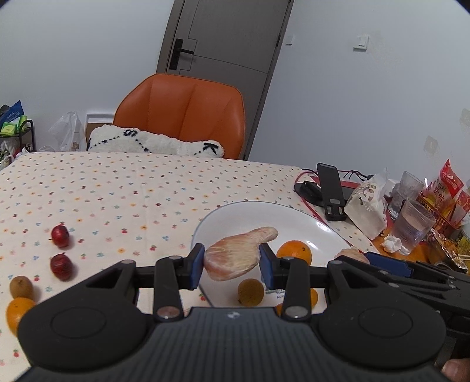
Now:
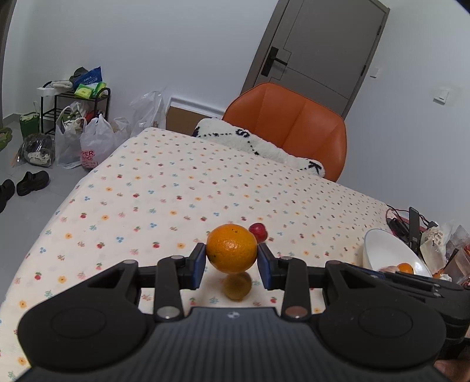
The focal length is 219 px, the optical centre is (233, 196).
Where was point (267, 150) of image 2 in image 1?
[157, 143]
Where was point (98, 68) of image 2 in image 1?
[19, 102]
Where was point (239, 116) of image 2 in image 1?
[129, 116]
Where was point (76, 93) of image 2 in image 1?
[2, 132]
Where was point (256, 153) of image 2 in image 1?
[146, 149]
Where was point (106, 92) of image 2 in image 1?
[28, 124]
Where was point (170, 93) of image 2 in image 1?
[85, 110]
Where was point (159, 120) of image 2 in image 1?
[79, 140]
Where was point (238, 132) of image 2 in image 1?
[126, 133]
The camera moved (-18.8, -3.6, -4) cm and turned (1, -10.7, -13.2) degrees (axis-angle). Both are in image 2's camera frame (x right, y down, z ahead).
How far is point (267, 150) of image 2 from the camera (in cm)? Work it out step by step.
In image 1: (157, 143)
Lens distortion: too large to triangulate
Depth: about 72.3 cm
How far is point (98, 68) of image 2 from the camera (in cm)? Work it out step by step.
In image 1: (19, 102)
Lens distortion: too large to triangulate
Depth: about 122.0 cm
